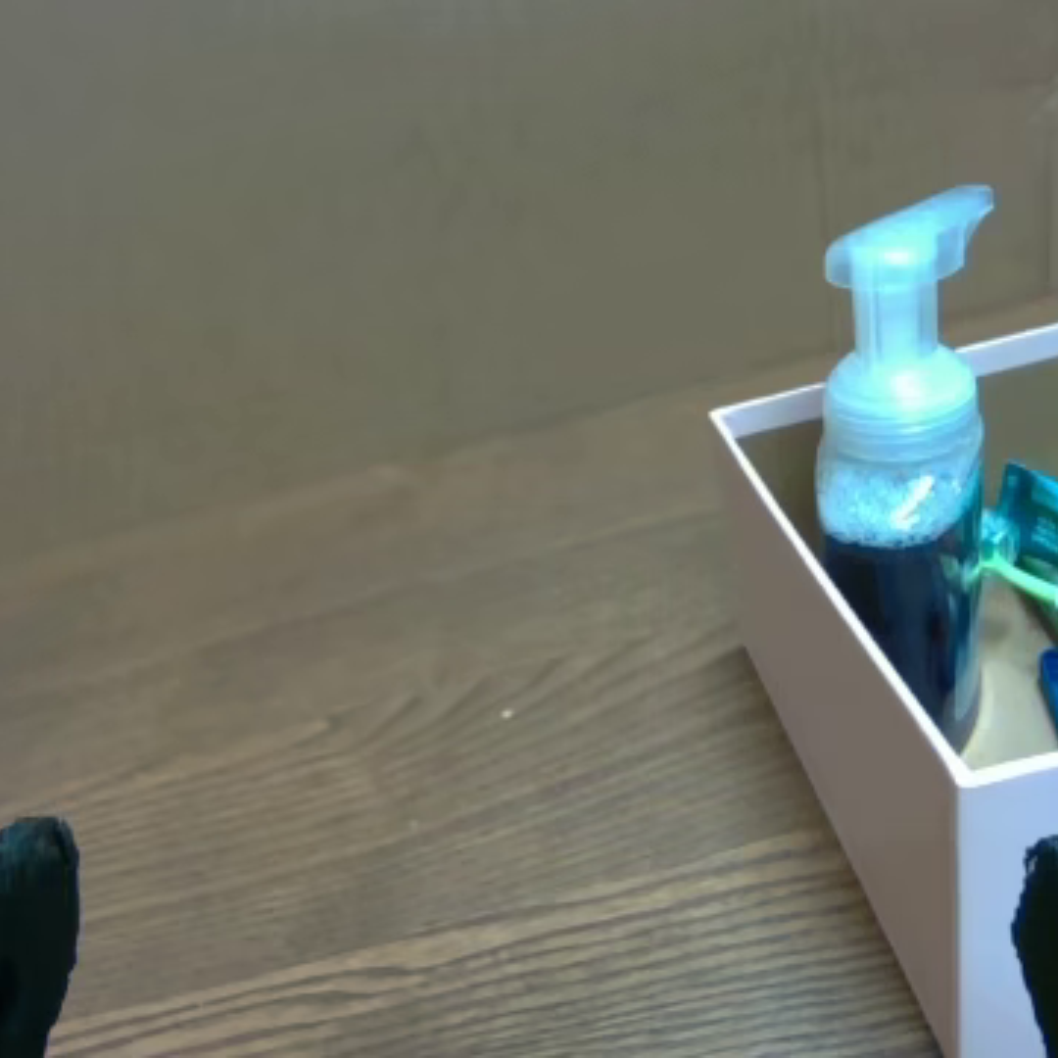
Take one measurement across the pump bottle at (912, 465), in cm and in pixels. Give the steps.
Physical size ≈ 4.4 cm
Edge pixels: (818, 463), (980, 467)
Size in the image = sqrt((980 - 818)^2 + (467 - 463)^2) = 162 px
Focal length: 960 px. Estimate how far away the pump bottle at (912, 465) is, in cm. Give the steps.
Depth = focal length * physical size / size in the image = 960 * 4.4 / 162 = 26.1 cm
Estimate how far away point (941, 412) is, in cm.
26.0
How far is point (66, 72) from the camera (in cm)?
49.6
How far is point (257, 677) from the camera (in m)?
0.443
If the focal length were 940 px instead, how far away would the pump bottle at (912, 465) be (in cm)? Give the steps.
Depth = focal length * physical size / size in the image = 940 * 4.4 / 162 = 25.5 cm
